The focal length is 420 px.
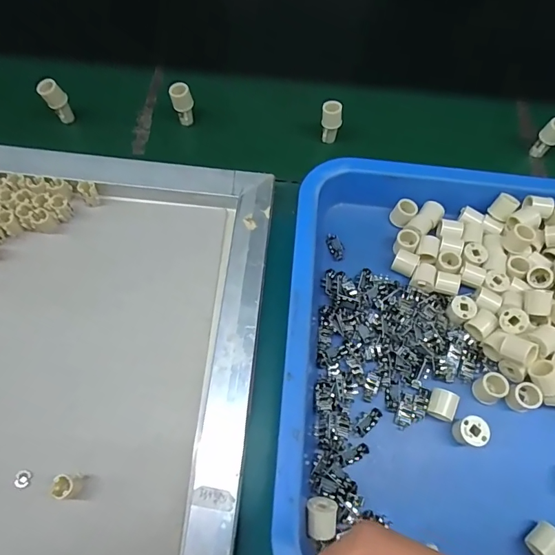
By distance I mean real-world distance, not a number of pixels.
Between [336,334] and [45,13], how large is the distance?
912 millimetres

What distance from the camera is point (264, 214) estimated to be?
0.368 m

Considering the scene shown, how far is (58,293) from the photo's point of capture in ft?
1.197

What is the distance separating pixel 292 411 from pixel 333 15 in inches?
38.65

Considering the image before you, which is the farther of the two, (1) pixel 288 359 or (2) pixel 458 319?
(2) pixel 458 319

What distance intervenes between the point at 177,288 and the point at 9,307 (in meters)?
0.139

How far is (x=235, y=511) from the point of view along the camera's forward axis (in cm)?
27.2

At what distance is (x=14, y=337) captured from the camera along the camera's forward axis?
1.148ft

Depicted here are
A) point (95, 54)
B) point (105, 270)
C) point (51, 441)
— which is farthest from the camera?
point (95, 54)

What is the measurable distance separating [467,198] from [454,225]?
0.032 metres

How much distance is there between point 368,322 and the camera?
1.109 feet

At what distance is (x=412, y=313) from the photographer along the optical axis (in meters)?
0.341

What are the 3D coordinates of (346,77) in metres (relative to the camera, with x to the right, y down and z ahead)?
(0.171, -0.499, 1.051)

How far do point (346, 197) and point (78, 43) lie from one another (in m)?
0.854

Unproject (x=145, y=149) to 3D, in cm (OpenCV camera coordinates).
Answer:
(-13.4, -13.0, 42.7)

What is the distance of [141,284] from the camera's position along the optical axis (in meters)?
0.390

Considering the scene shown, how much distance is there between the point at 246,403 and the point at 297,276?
4.01 inches

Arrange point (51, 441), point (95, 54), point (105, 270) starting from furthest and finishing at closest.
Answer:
point (95, 54) → point (105, 270) → point (51, 441)

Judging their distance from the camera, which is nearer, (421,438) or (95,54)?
(421,438)

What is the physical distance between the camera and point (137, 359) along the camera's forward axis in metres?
0.385

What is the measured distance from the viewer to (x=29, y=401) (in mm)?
342

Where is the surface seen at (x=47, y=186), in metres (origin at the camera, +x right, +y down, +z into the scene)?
(-0.200, -0.079, 0.366)

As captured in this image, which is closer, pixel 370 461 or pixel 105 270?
pixel 370 461
